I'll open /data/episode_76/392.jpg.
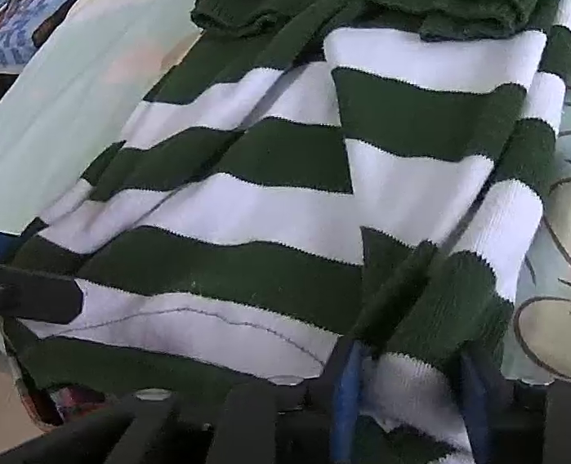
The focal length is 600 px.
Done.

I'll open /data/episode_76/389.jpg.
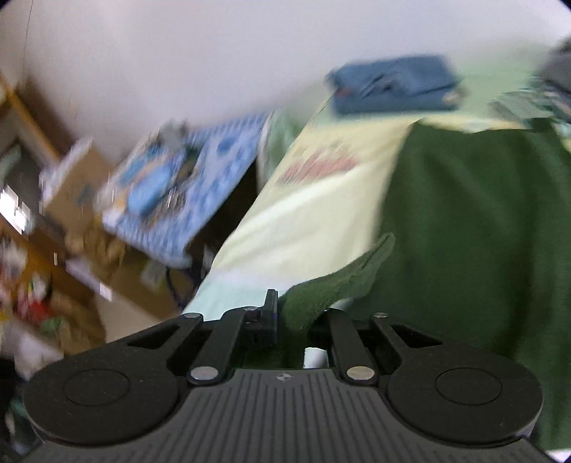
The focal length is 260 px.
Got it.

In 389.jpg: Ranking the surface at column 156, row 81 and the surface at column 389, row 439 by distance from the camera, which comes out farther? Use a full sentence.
Of the surface at column 156, row 81 and the surface at column 389, row 439, the one sitting further away is the surface at column 156, row 81.
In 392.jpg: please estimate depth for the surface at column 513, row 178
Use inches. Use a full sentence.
From where the picture was taken, the surface at column 513, row 178 is about 7.1 in away.
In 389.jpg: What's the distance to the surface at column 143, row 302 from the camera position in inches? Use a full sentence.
Looking through the camera, the surface at column 143, row 302 is about 48.8 in away.
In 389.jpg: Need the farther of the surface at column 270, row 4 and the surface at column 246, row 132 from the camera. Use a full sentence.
Looking at the surface at column 270, row 4 and the surface at column 246, row 132, the one further back is the surface at column 246, row 132.
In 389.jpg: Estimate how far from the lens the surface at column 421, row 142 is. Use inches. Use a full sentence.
Seen from the camera, the surface at column 421, row 142 lies at a depth of 12.2 in.
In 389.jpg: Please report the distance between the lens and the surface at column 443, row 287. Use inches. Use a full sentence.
The distance from the camera to the surface at column 443, row 287 is 7.7 in.
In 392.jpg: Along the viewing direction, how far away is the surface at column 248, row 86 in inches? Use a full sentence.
By my estimate, the surface at column 248, row 86 is 10.3 in from the camera.
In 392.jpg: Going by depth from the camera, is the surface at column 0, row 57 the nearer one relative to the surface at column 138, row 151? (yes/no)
No
